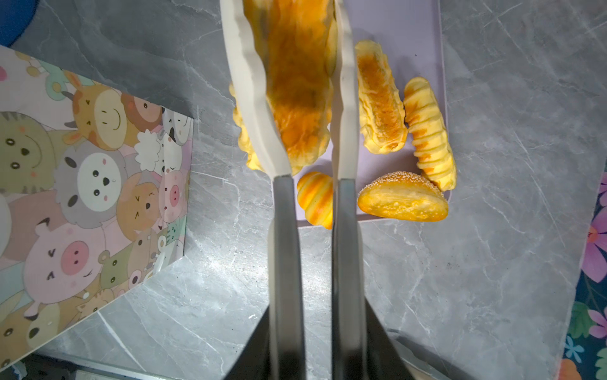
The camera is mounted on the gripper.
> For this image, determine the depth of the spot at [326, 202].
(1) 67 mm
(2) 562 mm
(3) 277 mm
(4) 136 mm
(3)
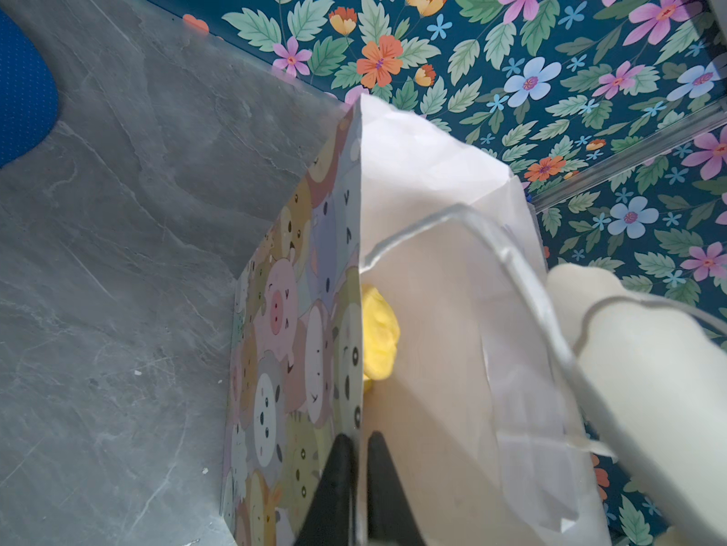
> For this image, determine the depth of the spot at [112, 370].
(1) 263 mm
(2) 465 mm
(1)
